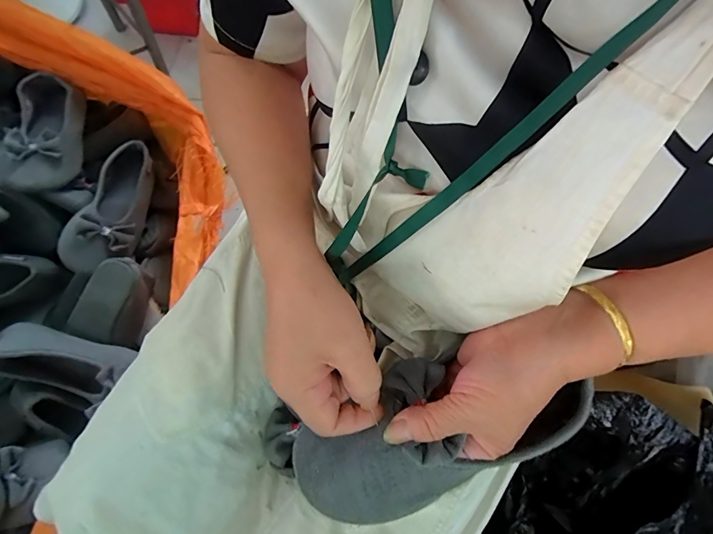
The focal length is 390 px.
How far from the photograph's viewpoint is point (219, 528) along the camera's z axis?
1.049ft

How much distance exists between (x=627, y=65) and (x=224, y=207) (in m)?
0.531

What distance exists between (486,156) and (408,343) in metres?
0.181

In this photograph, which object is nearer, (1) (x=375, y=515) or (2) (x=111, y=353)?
(1) (x=375, y=515)

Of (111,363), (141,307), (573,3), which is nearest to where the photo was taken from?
(573,3)

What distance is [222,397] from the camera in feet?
1.040

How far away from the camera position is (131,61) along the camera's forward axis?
0.661 metres

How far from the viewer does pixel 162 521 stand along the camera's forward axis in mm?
289

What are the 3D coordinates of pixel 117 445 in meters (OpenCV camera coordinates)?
(-0.185, 0.138, 0.301)

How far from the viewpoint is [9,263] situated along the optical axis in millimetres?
579

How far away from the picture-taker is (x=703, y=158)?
0.153 metres

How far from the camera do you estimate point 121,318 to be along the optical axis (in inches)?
22.95

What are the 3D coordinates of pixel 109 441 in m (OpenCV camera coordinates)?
(-0.194, 0.137, 0.305)

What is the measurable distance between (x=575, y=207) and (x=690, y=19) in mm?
68

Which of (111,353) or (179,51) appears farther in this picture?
(179,51)

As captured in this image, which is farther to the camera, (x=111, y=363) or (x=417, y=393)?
(x=111, y=363)

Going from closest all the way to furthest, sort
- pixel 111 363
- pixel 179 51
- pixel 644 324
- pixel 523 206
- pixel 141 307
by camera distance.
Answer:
pixel 523 206 < pixel 644 324 < pixel 111 363 < pixel 141 307 < pixel 179 51

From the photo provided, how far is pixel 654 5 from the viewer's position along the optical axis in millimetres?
128

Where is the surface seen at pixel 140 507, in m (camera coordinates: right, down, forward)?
(-0.155, 0.173, 0.280)

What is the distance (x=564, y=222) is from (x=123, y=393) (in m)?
0.347

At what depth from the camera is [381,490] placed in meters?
0.261

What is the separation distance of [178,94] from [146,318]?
1.233ft

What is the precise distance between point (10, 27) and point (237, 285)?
73.3cm
